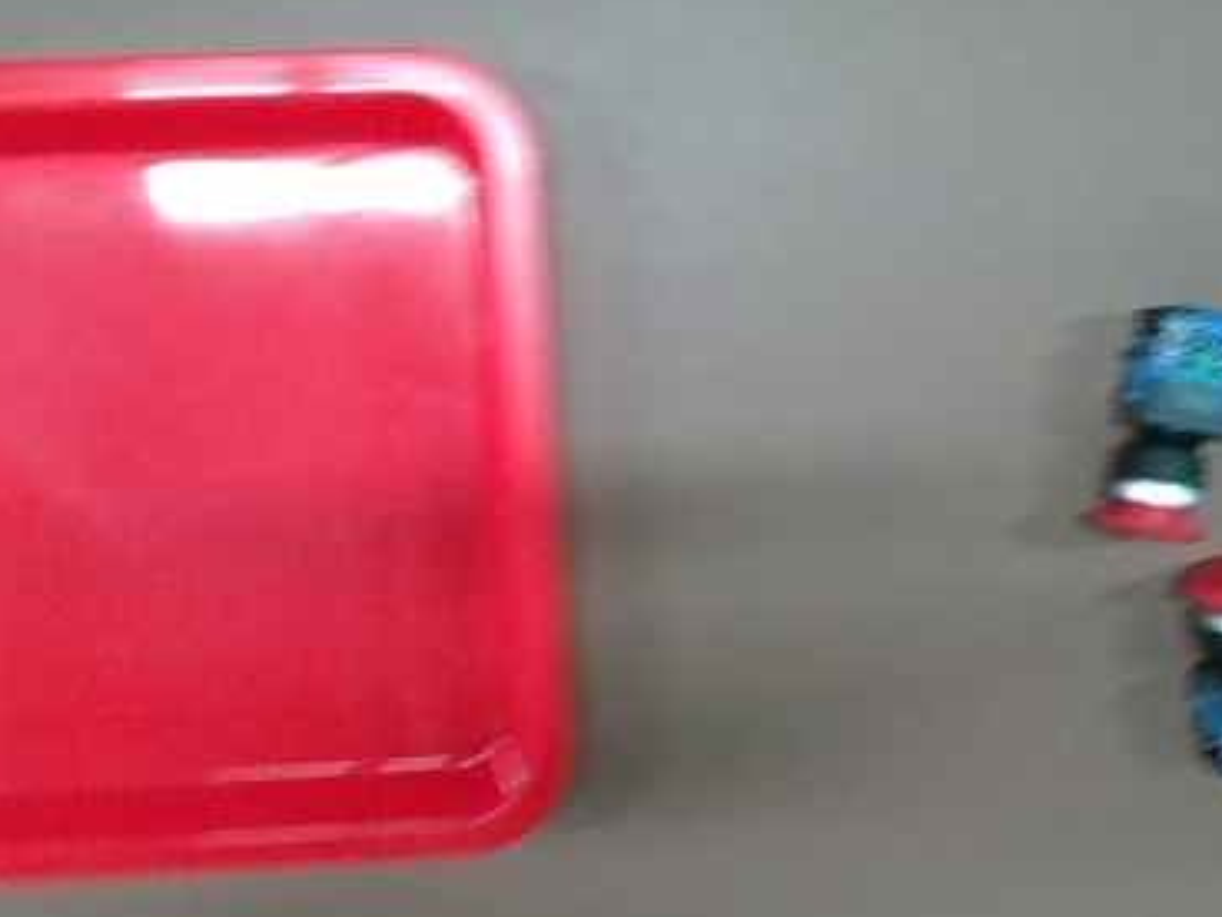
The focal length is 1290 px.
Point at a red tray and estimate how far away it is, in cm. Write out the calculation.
Position in the image: (64, 463)
Edges: (53, 63), (73, 877)
Size in pixels = √((73 − 53)² + (877 − 63)²) = 814 px
Real size ≈ 26.3 cm
Distance = focal length × real size / size in pixels = 1290 × 26.3 / 814 = 41.7 cm
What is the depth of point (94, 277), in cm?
42.3
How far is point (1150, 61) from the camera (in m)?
0.43
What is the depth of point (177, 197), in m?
0.42
